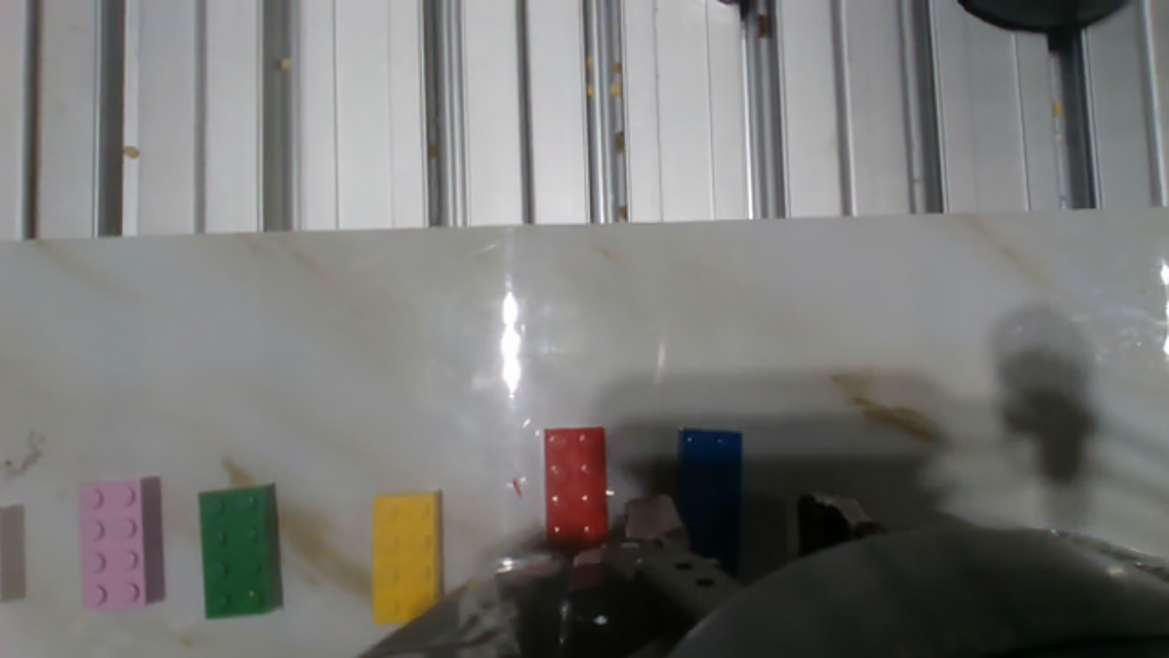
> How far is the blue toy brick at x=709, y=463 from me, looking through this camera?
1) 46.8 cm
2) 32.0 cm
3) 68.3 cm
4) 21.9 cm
4)
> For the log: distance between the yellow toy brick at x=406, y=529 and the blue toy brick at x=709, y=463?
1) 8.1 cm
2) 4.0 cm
1)
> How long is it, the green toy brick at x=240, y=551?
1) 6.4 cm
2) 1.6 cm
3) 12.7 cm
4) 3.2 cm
4)
